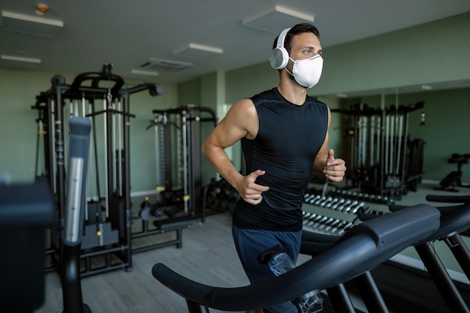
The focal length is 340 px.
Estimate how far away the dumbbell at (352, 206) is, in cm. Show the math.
Edges: (345, 211), (358, 201)
Real span ≈ 19.1 cm
Span in pixels = √((358 - 345)² + (211 - 201)²) = 16 px
Depth = focal length × real span / span in pixels = 340 × 19.1 / 16 = 405.9 cm
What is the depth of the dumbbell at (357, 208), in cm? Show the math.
Edges: (351, 213), (364, 202)
Real span ≈ 18.5 cm
Span in pixels = √((364 - 351)² + (213 - 202)²) = 17 px
Depth = focal length × real span / span in pixels = 340 × 18.5 / 17 = 370.0 cm
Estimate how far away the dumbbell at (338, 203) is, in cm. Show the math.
Edges: (331, 208), (344, 199)
Real span ≈ 19.4 cm
Span in pixels = √((344 - 331)² + (208 - 199)²) = 16 px
Depth = focal length × real span / span in pixels = 340 × 19.4 / 16 = 412.2 cm
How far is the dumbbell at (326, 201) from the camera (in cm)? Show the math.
Edges: (319, 200), (332, 200)
Real span ≈ 15.3 cm
Span in pixels = 332 - 319 = 13 px
Depth = focal length × real span / span in pixels = 340 × 15.3 / 13 = 400.2 cm
